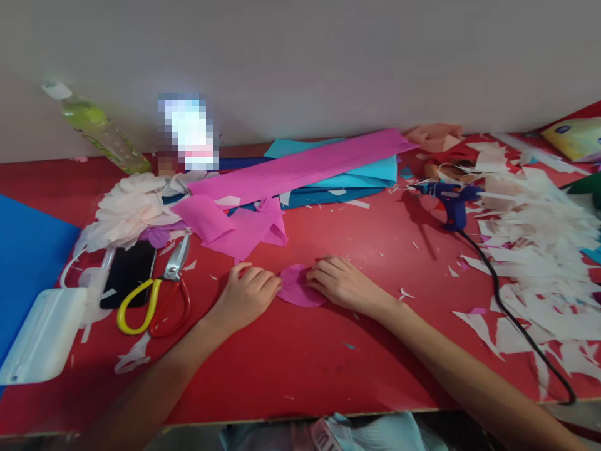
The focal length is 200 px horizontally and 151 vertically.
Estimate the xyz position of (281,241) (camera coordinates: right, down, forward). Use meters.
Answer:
(-0.036, 0.039, 0.363)

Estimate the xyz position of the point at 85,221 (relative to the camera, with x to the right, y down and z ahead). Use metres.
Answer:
(-0.451, -0.011, 0.340)

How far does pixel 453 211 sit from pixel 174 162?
595 mm

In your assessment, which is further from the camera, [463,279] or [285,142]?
[285,142]

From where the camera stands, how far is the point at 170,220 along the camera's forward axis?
0.339 meters

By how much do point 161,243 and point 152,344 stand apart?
20.7 cm

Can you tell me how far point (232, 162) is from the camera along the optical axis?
424 mm

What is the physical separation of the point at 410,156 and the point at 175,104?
1.779 ft

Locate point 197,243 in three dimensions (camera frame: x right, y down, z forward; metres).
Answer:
(-0.194, 0.044, 0.344)

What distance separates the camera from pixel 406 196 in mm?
467

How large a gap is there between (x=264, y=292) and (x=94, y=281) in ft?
0.950

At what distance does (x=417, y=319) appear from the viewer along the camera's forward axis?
0.286 metres

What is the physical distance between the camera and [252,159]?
1.410ft

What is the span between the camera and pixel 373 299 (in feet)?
0.932

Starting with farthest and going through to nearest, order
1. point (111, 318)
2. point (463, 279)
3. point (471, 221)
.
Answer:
point (471, 221), point (463, 279), point (111, 318)

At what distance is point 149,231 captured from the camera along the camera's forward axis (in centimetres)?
33.2

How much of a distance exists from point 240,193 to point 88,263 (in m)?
0.337

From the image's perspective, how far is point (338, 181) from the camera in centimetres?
44.4

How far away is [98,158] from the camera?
430 mm

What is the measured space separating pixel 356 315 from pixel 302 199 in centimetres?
28.8

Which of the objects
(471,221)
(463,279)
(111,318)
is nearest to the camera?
(111,318)

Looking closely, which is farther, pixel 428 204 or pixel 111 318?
pixel 428 204

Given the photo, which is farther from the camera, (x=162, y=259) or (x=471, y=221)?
(x=471, y=221)
